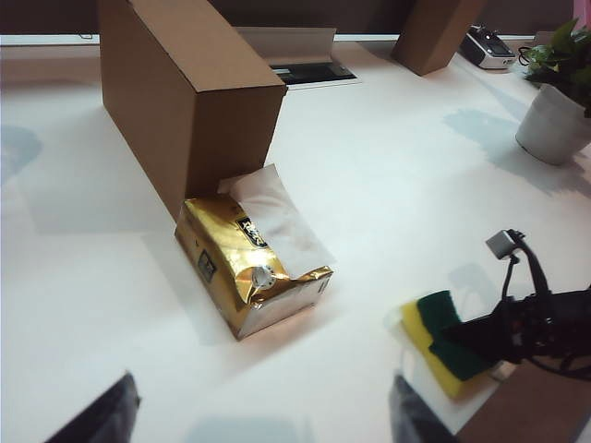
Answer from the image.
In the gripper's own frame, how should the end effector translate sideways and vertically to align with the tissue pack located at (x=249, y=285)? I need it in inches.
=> 1.6 inches left; 5.7 inches down.
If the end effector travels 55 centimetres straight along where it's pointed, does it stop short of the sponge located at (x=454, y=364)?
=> No.
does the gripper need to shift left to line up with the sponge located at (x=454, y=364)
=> No.
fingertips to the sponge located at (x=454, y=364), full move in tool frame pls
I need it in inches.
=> 6.5 inches right; 10.4 inches down; 9.9 inches forward.
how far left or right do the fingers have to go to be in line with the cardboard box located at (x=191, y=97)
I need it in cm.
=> 8.5 centimetres left.
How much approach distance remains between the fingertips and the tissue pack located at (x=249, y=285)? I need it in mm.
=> 228 millimetres.
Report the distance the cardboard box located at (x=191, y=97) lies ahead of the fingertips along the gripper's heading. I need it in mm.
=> 283 millimetres.
